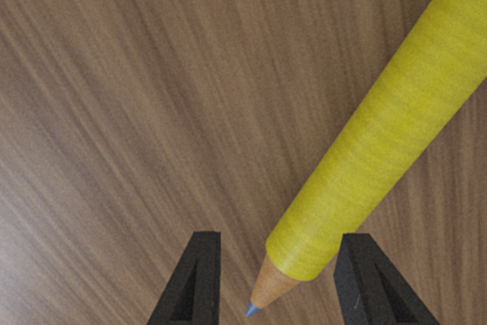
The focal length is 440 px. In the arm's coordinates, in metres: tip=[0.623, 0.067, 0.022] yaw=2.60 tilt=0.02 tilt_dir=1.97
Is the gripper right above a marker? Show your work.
Marker: at (390, 127)
Where the gripper would land: (264, 140)
Error right in the picture ≈ 0.025 m
Error up in the picture ≈ 0.014 m
Picture right, in the arm's axes = (cos(yaw), sin(yaw)) = (cos(2.60), sin(2.60)) = (-0.857, 0.516)
Picture up, in the arm's axes = (-sin(yaw), cos(yaw)) = (-0.516, -0.857)
Move = error right × picture right + error up × picture up = 0.025 × (-0.857, 0.516) + 0.014 × (-0.516, -0.857) = (-0.029, 0.001) m
New position = tip + move = (0.623, 0.067) + (-0.029, 0.001) = (0.594, 0.068) m
Length of the move = √((-0.029)² + 0.001²) = 0.029 m
Lined up (within 0.02 m)? 0.029 ≥ 0.02, so no
